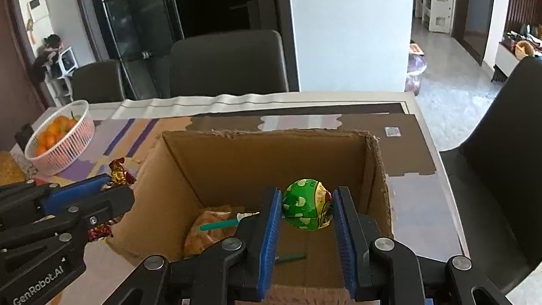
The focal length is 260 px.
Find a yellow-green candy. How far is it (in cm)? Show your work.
Pixel: (306, 202)
Edge pixels: (307, 178), (307, 229)
Apparent size = 229 - 178 = 51 px
Physical size ≈ 2.5 cm
Distance from the camera = focal length · physical size / apparent size = 260 · 2.5 / 51 = 12.7 cm
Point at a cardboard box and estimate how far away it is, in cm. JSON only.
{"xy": [191, 172], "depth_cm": 30.5}
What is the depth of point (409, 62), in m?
1.791
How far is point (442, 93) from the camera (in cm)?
192.4
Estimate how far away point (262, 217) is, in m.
0.095
